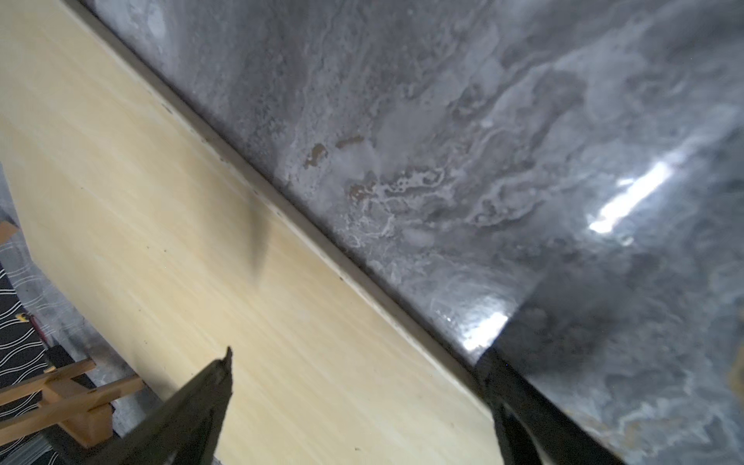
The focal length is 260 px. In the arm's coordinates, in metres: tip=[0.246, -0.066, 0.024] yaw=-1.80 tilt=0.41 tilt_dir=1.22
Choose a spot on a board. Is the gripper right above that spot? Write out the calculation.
Board: pixel (179, 252)
Where the gripper would land: (378, 339)
Offset right in the image: about -0.120 m
Offset up in the image: about 0.013 m
Image right, in the arm's axes = (cos(yaw), sin(yaw)) = (cos(-1.80), sin(-1.80)) = (-0.227, -0.974)
Image up, in the arm's axes = (-sin(yaw), cos(yaw)) = (0.974, -0.227)
Move = offset right * image right + offset up * image up = -0.120 * (-0.227, -0.974) + 0.013 * (0.974, -0.227) = (0.040, 0.114) m
Target = tip + move = (0.246, -0.066) + (0.040, 0.114) = (0.286, 0.048) m
Distance to move = sqrt(0.040^2 + 0.114^2) = 0.121 m
Lined up (within 0.02 m)? 0.121 >= 0.02, so no
